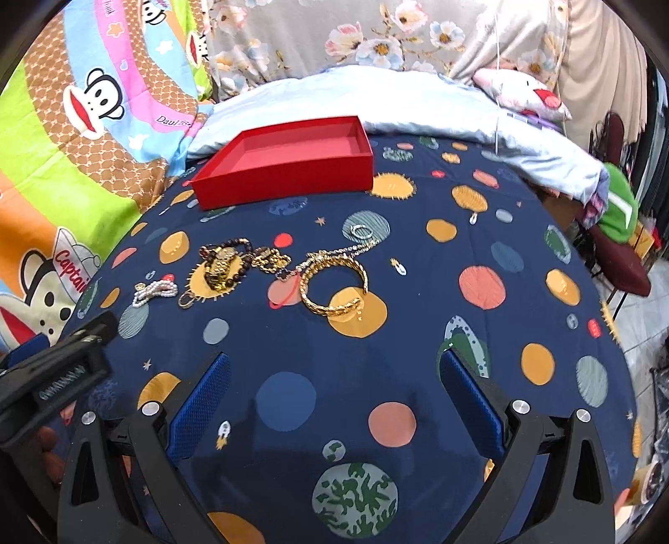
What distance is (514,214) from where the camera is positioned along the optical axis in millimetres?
274

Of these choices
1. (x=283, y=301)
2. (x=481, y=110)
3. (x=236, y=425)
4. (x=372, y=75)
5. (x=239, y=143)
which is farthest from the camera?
(x=372, y=75)

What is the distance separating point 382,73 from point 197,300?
1.207m

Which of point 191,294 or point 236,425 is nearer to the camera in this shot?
point 236,425

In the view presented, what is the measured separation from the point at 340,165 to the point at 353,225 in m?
0.080

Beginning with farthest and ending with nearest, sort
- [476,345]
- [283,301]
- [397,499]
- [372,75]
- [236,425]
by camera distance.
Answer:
[372,75] → [283,301] → [476,345] → [236,425] → [397,499]

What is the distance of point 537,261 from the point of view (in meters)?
0.218

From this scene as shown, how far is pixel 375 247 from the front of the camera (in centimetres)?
24.7

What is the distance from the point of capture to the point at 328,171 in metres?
0.289

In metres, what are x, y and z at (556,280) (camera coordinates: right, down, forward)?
(0.231, -0.001, 0.199)

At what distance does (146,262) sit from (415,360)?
324 millimetres

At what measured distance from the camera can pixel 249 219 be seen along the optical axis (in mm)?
295

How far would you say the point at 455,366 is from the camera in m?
0.096

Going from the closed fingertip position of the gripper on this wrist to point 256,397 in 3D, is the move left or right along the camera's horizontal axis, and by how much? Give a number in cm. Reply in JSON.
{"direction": "left", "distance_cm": 5.6}

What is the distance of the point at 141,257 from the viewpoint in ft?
0.900

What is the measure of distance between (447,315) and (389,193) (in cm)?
18.0

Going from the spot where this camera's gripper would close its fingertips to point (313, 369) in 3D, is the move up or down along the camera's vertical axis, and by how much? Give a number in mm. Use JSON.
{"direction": "down", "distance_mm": 24}

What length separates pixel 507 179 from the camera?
1.113 feet

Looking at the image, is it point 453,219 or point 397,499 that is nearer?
point 397,499

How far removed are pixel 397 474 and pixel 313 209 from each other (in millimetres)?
270

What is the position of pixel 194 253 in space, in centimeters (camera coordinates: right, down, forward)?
(-16.5, -3.3, 26.9)

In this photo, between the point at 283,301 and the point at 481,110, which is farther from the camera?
the point at 481,110

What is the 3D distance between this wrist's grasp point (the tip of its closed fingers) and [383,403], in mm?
56

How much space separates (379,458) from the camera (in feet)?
0.421

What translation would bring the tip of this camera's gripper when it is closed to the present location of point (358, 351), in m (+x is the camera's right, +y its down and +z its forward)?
(0.014, 0.013, 0.050)

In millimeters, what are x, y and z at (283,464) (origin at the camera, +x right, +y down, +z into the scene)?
(-33, 113, 129)

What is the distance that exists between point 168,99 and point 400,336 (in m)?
0.870
